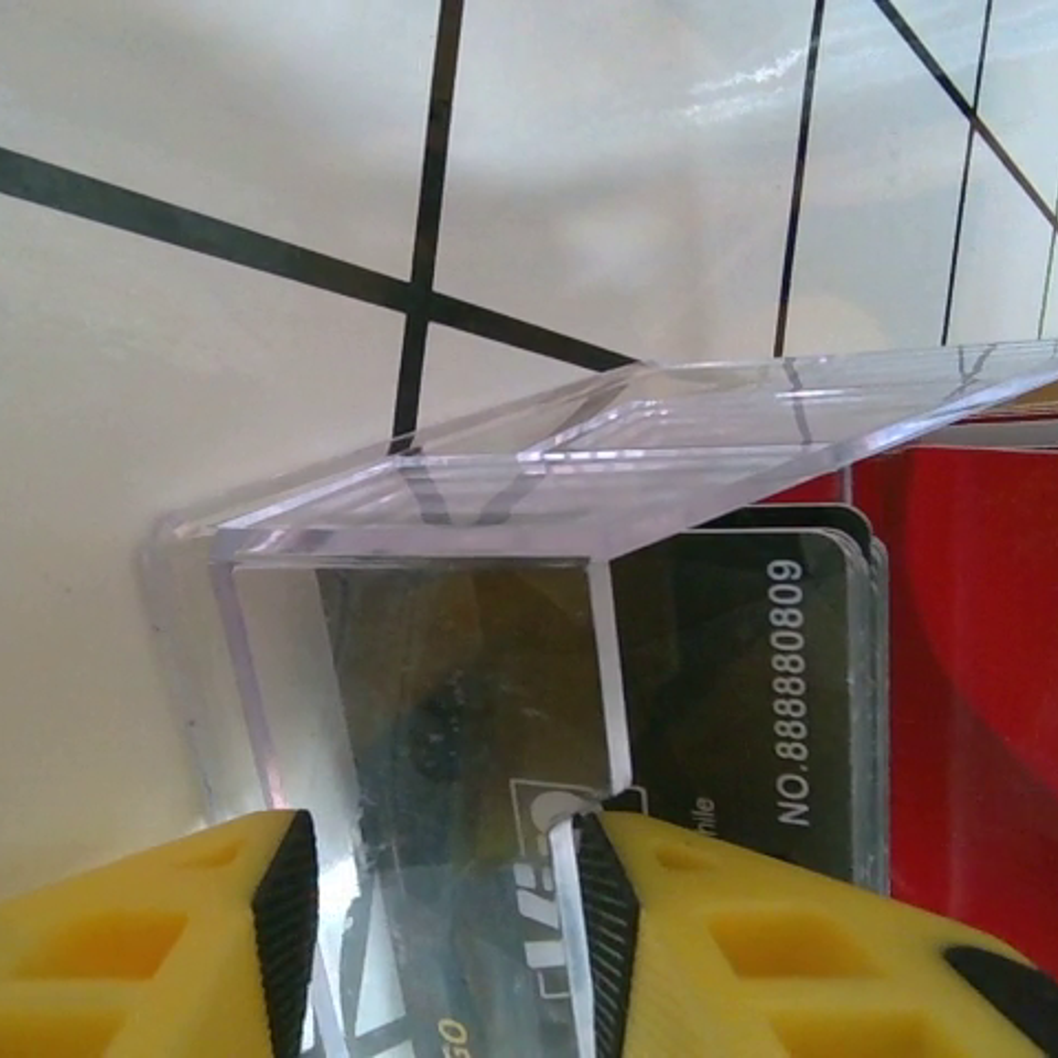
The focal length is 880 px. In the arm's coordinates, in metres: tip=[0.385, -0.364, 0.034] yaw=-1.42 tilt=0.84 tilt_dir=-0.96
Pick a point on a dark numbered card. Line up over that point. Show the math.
Dark numbered card: at (770, 686)
Where the gripper would land: (310, 785)
Gap right in the image ≈ 0.014 m
Gap up in the image ≈ 0.022 m
Image right, in the arm's axes = (cos(yaw), sin(yaw)) = (cos(-1.42), sin(-1.42)) = (0.150, -0.989)
Image up, in the arm's axes = (-sin(yaw), cos(yaw)) = (0.989, 0.150)
Move = gap right × image right + gap up × image up = 0.014 × (0.150, -0.989) + 0.022 × (0.989, 0.150) = (0.024, -0.011) m
Goal = tip + move = (0.385, -0.364) + (0.024, -0.011) = (0.409, -0.375) m
Length of the move = √(0.024² + (-0.011)²) = 0.026 m
Lined up before the move (within 0.02 m)? 0.026 ≥ 0.02, so no
